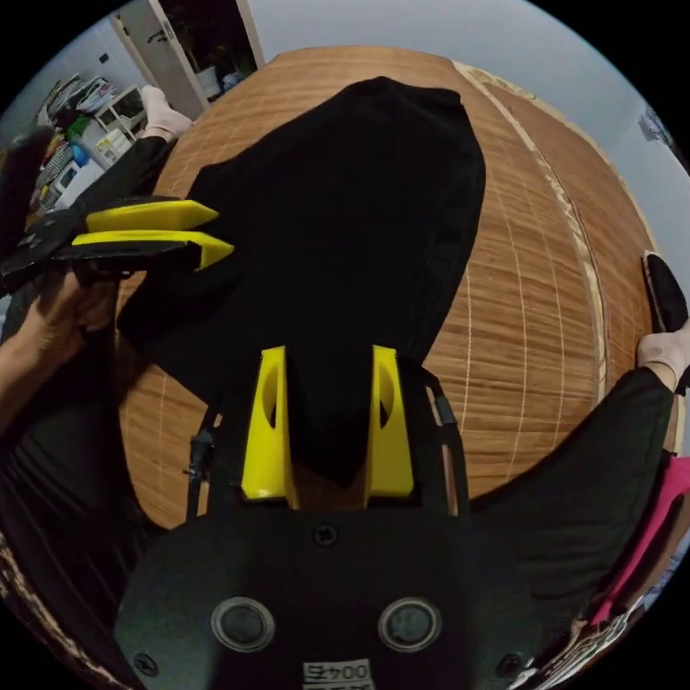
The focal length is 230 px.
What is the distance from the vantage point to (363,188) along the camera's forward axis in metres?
0.223

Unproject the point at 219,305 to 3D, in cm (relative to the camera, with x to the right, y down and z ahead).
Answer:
(-12.9, -4.3, 21.2)

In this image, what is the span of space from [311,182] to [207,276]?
16.0cm

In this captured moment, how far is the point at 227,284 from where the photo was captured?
0.706 feet

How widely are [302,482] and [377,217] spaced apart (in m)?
0.273

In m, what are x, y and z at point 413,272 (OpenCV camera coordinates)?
(0.065, -0.069, 0.208)

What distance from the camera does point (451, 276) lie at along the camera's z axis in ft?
0.693

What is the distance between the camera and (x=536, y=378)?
199 millimetres

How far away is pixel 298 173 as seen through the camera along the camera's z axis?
0.761 ft

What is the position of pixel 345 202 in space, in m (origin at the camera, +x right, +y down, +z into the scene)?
(0.002, -0.154, 0.221)

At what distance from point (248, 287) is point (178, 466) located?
22.1 cm

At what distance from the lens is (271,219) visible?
0.731 ft

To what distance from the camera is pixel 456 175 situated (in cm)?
22.6

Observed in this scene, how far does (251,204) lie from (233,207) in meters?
0.025

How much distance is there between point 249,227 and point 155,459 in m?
0.303

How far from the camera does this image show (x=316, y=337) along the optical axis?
0.202 meters

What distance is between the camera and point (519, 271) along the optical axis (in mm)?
225
